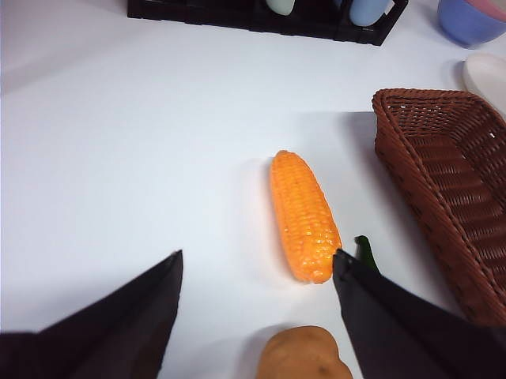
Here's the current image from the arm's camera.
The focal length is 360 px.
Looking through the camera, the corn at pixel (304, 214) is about 12.0 inches away.
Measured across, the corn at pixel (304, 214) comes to 2.0 inches.
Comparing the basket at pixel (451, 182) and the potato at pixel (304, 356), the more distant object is the basket.
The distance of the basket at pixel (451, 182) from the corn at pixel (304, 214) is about 9.1 inches.
